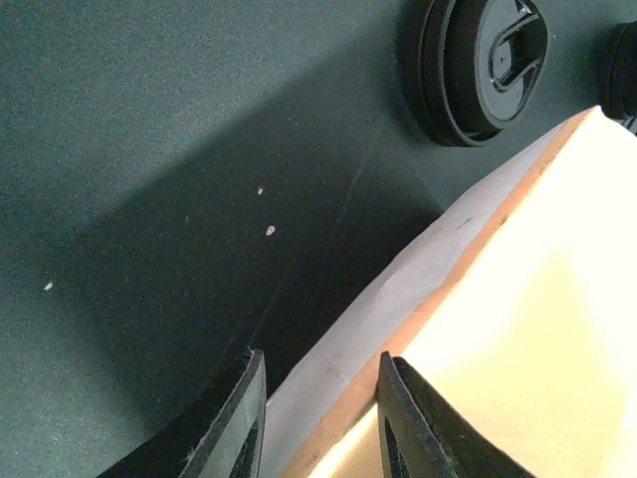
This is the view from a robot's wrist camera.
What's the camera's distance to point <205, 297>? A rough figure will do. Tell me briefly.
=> The distance from the camera to point <205, 297> is 151 mm.
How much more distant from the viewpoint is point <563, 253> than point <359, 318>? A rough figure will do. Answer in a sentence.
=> How much farther point <563, 253> is than point <359, 318> from the camera: 22 mm.
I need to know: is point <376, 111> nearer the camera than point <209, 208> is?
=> no
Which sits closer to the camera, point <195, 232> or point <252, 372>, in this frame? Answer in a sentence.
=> When point <195, 232> and point <252, 372> are compared by distance to the camera, the closer is point <252, 372>.
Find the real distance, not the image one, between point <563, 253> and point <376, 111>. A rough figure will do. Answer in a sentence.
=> Point <376, 111> lies at a distance from point <563, 253> of about 103 mm.
